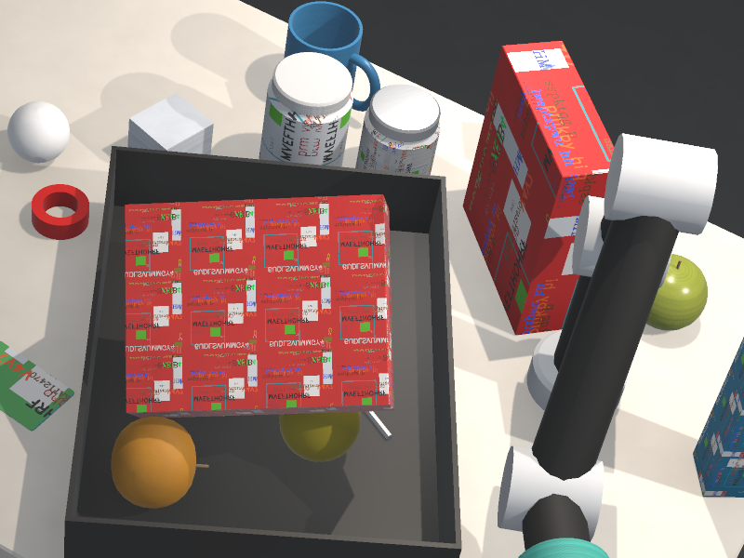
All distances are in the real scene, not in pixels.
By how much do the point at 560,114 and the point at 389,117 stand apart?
0.19 meters

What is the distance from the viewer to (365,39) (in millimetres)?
3052

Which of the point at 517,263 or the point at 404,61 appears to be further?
the point at 404,61

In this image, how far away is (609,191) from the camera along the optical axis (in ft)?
4.56

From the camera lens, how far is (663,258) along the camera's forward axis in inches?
54.20

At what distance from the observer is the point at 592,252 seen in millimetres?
1478

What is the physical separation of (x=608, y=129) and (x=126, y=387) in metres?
1.67

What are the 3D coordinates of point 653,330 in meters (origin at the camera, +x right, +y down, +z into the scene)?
(0.256, 0.047, 1.706)

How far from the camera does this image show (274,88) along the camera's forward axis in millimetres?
1677

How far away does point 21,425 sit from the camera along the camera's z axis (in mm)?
1542

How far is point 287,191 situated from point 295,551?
0.40 meters

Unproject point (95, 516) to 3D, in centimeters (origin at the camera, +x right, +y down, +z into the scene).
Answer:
(-22.0, 18.9, 148.9)

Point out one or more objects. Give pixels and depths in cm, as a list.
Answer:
- block (171, 127): 172.9 cm
- ball (38, 131): 170.1 cm

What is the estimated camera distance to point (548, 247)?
1595 mm

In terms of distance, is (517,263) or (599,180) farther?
(517,263)

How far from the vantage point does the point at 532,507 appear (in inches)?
55.22

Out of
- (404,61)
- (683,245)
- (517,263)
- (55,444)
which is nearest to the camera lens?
(55,444)

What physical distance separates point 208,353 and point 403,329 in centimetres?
26.1
